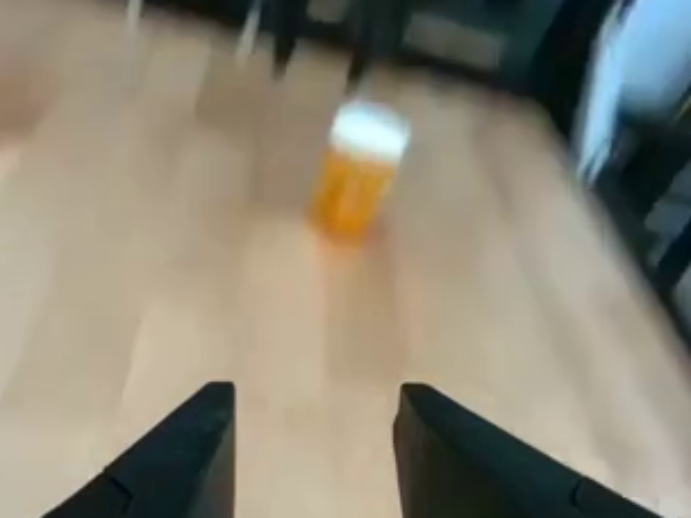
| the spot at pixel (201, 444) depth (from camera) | 8.1 cm |
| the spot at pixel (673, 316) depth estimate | 53.4 cm |
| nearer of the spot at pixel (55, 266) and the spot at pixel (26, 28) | the spot at pixel (55, 266) |
